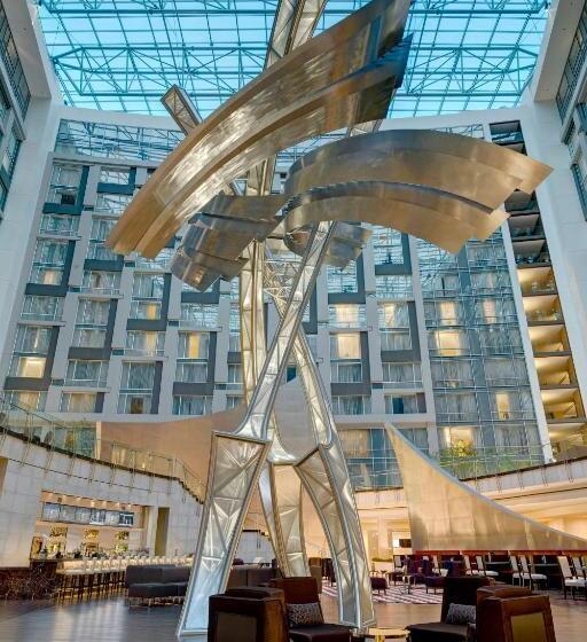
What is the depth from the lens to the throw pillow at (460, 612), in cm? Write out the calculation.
Opposite edges: (446, 614), (475, 614)
Actual size across the line of sight ≈ 33.8 cm
Apparent size = 475 - 446 = 29 px
Focal length ≈ 560 px
Depth = focal length × actual size / apparent size = 560 × 33.8 / 29 = 652.7 cm
